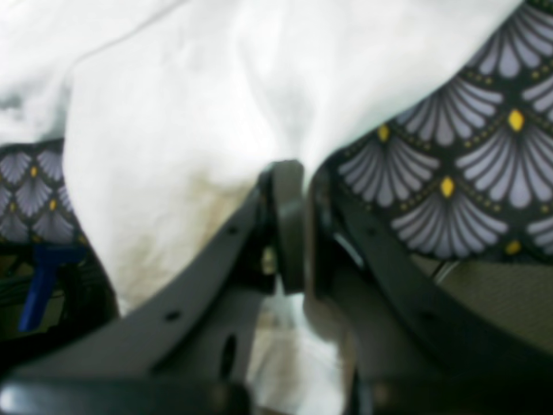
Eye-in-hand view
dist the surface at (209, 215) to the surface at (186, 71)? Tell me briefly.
About 2.3 inches apart.
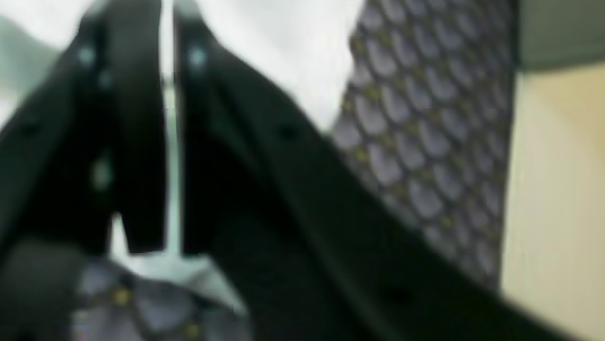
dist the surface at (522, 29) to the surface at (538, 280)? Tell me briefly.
About 7.1 inches apart.
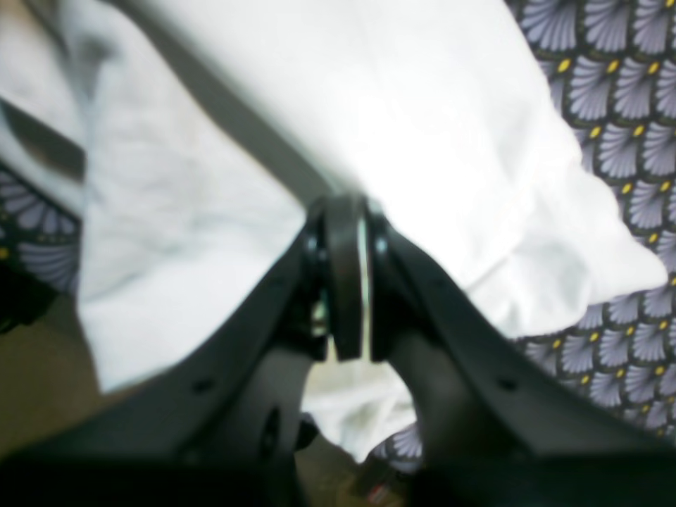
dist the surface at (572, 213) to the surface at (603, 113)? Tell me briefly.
About 2.8 inches apart.
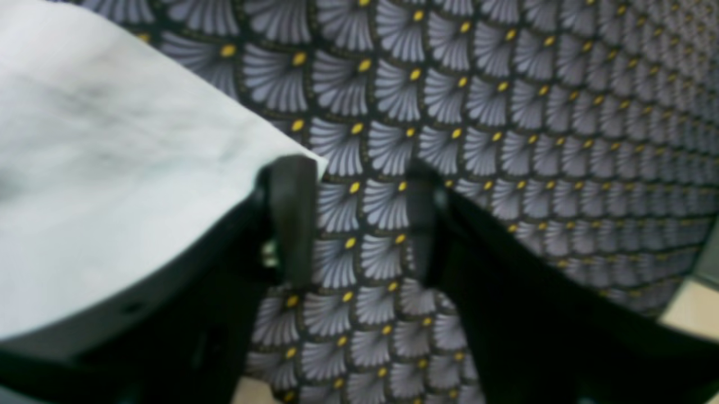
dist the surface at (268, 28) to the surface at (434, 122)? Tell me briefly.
About 3.4 inches apart.
